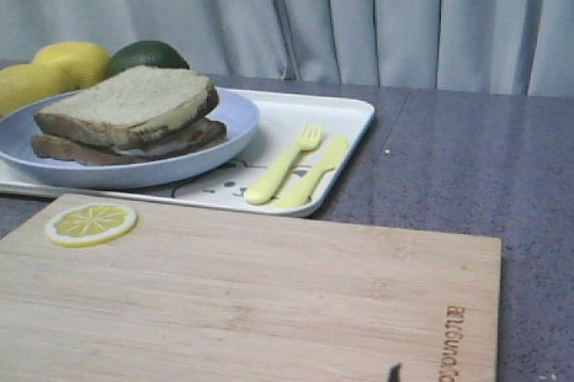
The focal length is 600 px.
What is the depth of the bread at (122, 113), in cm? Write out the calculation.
Real size ≈ 12.3 cm
Edges: (67, 138), (205, 76)
Size in the image = √((205 - 67)² + (138 - 76)²) = 151 px
Depth = focal length × real size / size in the image = 600 × 12.3 / 151 = 48.9 cm
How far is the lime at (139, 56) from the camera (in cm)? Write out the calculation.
Real size ≈ 7.2 cm
Edges: (109, 60), (178, 52)
Size in the image = √((178 - 109)² + (60 - 52)²) = 69 px
Depth = focal length × real size / size in the image = 600 × 7.2 / 69 = 62.6 cm
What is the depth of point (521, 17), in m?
0.676
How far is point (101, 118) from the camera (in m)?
0.480
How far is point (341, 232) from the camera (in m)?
0.418
